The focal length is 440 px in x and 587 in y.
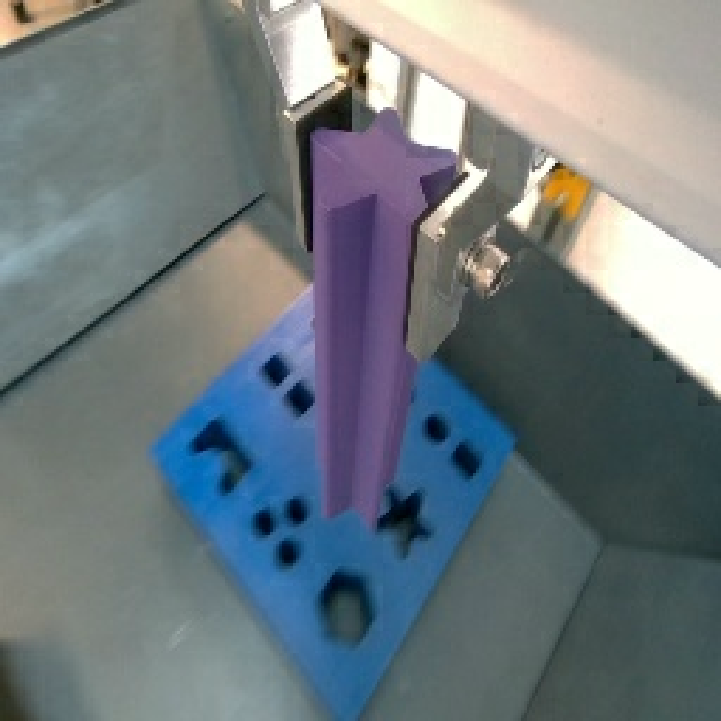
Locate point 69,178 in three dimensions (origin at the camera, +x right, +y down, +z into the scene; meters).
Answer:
(-0.299, -0.144, 0.459)

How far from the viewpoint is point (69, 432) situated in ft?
1.39

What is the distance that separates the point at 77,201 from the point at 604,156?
52.6cm

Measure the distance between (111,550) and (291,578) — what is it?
0.561 ft

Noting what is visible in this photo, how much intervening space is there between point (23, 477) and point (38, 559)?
0.06 meters

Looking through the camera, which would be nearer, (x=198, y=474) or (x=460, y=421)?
(x=198, y=474)

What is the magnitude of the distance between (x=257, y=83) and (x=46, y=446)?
0.37 metres

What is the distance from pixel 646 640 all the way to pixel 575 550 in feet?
0.27

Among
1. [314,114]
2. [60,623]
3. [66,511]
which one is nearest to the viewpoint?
[314,114]

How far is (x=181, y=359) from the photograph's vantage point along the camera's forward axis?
467mm

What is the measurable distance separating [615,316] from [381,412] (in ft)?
0.88

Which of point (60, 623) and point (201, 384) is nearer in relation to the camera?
point (60, 623)

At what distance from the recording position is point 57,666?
0.34 metres

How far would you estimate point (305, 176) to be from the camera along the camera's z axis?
13.8 cm

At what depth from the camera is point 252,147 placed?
0.57 metres

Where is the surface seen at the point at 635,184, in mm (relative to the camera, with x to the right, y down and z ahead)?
(43, -20, 67)

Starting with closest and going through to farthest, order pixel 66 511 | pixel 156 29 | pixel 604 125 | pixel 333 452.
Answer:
pixel 604 125 → pixel 333 452 → pixel 66 511 → pixel 156 29

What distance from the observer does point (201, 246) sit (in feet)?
1.76

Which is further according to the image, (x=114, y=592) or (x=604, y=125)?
(x=114, y=592)

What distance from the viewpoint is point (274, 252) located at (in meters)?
0.54

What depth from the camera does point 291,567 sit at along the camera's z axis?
1.185ft

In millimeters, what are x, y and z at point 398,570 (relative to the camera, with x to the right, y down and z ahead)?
(36, 123, 342)

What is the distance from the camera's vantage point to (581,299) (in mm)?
355
